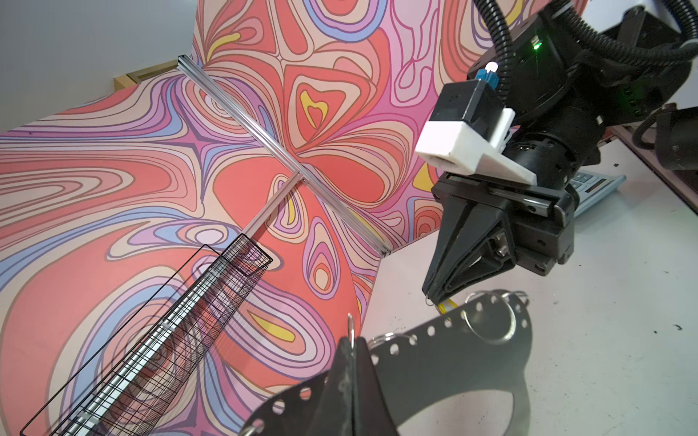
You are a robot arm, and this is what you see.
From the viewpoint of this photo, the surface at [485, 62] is 7.6 inches away.
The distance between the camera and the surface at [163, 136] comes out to 27.9 inches.
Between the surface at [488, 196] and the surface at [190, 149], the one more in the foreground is the surface at [488, 196].
